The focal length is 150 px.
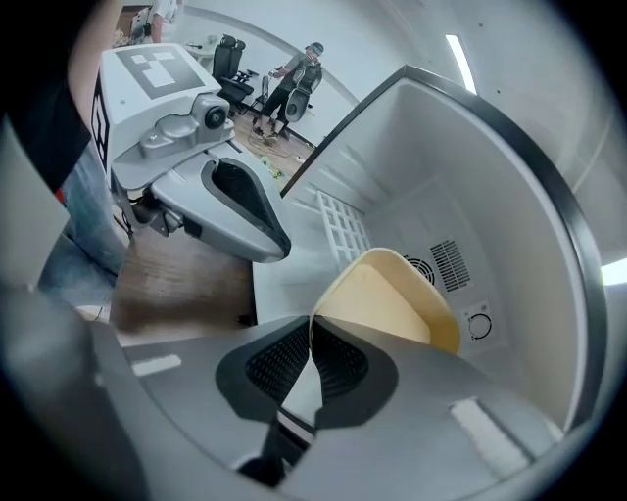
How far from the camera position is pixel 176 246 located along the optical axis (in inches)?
10.70

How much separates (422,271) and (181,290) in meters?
0.489

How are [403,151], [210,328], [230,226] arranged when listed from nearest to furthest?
[230,226] → [403,151] → [210,328]

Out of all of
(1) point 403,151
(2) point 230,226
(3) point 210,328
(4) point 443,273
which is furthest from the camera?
(3) point 210,328

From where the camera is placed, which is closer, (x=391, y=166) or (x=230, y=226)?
(x=230, y=226)

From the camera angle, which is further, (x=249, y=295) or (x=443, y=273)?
(x=249, y=295)

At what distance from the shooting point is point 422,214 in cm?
25.3

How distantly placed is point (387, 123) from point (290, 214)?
22.1 cm

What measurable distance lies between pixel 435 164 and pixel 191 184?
12.53 inches

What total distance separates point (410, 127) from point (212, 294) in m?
0.468

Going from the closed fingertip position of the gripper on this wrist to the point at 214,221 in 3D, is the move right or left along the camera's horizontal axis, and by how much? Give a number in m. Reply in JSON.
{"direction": "left", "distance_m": 0.055}

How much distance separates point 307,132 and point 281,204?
138.23 inches

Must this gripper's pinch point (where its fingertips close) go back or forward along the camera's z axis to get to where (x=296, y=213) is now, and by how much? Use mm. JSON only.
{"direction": "forward", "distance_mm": 181}

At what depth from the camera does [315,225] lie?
0.338 m

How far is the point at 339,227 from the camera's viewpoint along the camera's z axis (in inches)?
9.26

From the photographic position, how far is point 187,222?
75 millimetres

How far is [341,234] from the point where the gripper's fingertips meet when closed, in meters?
0.151

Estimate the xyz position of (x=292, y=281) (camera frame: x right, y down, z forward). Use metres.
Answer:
(-0.056, 0.089, 0.364)

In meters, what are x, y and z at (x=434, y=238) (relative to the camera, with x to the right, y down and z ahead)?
(0.225, -0.015, 0.233)

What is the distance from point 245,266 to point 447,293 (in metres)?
0.441

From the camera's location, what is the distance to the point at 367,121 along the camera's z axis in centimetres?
14.4

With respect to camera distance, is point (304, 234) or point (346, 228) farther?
point (304, 234)

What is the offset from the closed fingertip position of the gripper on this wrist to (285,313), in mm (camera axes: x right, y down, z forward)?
(-60, 103, 213)

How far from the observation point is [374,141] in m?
0.170

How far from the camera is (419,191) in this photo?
0.848 feet

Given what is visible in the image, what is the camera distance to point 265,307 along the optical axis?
11.86 inches

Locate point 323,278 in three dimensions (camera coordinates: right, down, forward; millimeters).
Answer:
(27, 93, 419)
